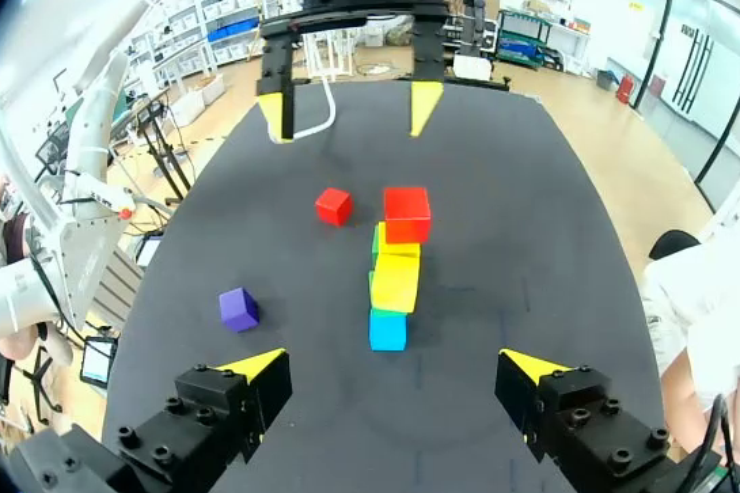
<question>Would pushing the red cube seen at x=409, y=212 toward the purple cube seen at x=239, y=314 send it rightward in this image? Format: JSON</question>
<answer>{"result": "no"}</answer>
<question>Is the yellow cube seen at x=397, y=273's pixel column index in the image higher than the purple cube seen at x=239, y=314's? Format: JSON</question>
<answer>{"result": "yes"}</answer>
